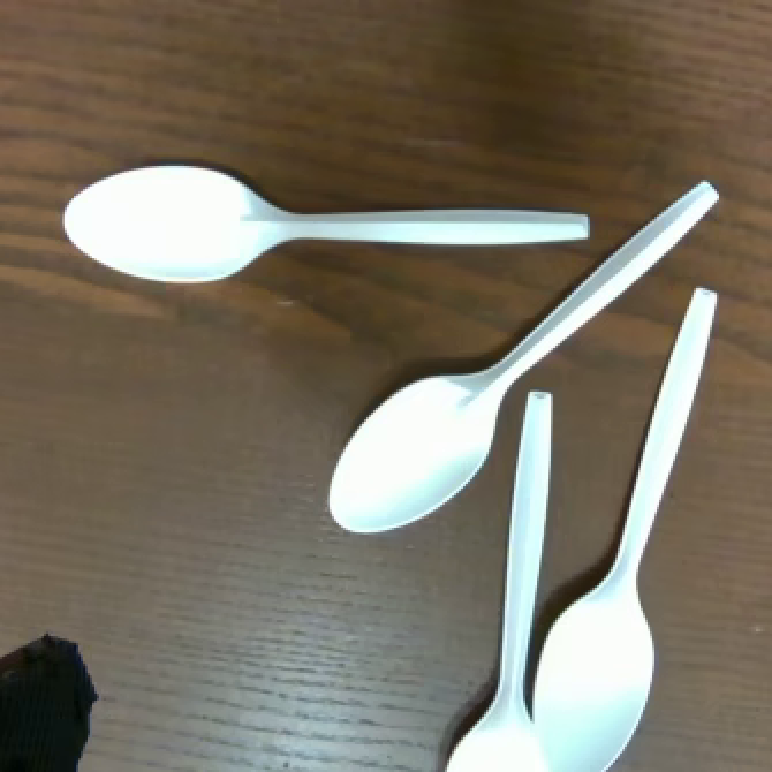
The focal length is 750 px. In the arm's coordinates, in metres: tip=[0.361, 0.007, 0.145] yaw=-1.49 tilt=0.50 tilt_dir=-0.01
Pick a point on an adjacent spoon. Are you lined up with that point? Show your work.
Adjacent spoon: at (595, 669)
Spot straight below the gripper: (403, 538)
Gap right in the picture ~ 0.064 m
Gap up in the picture ~ -0.042 m
Picture right, in the arm's axes = (cos(yaw), sin(yaw)) = (cos(-1.49), sin(-1.49)) = (0.081, -0.997)
Picture up, in the arm's axes = (-sin(yaw), cos(yaw)) = (0.997, 0.081)
Move = gap right * picture right + gap up * picture up = 0.064 * (0.081, -0.997) + (-0.042) * (0.997, 0.081) = (-0.037, -0.067) m
New position = tip + move = (0.361, 0.007) + (-0.037, -0.067) = (0.324, -0.060) m
Length of the move = sqrt((-0.037)**2 + (-0.067)**2) = 0.077 m
Lined up (within 0.02 m)? 0.077 >= 0.02, so no
